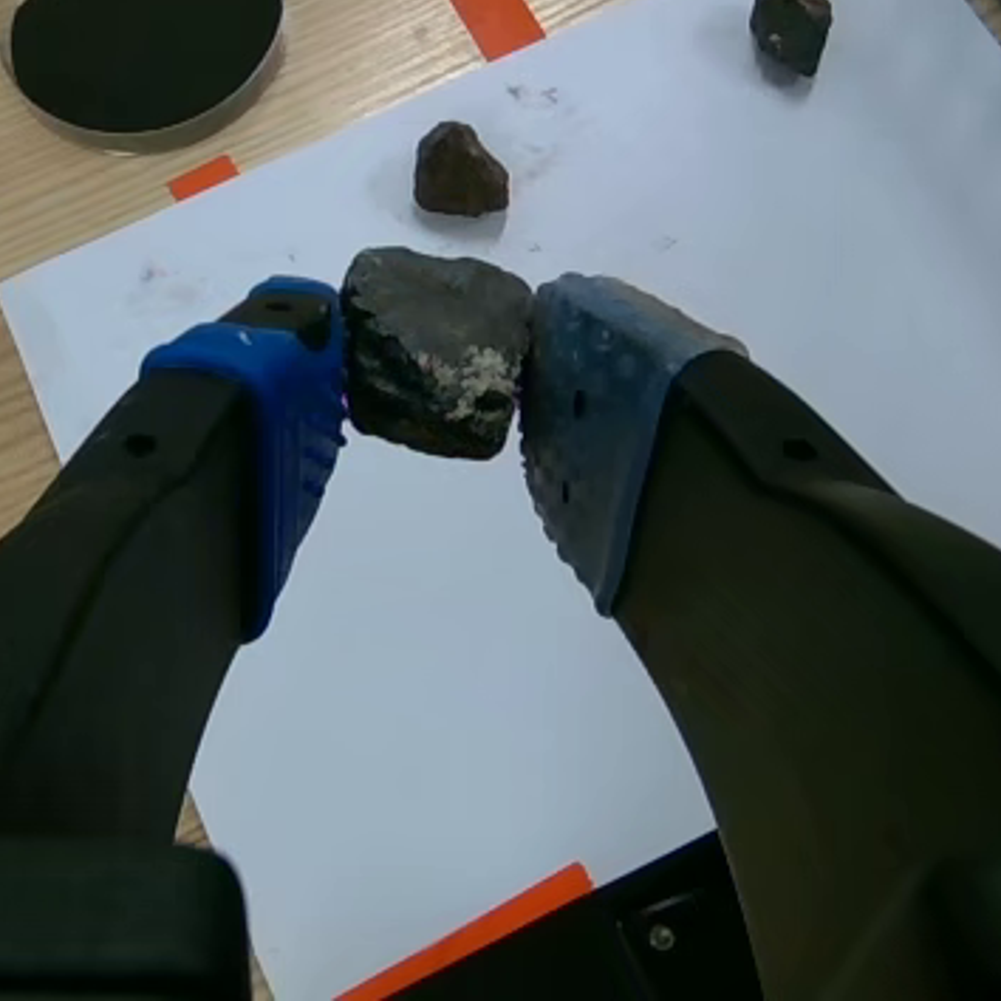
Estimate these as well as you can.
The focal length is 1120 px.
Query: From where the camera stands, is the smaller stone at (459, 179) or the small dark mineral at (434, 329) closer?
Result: The small dark mineral
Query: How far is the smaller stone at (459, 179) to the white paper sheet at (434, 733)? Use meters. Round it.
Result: 0.15 m
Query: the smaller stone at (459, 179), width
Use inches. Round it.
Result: 1 in
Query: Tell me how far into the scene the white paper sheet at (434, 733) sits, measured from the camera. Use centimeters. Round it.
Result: 27 cm
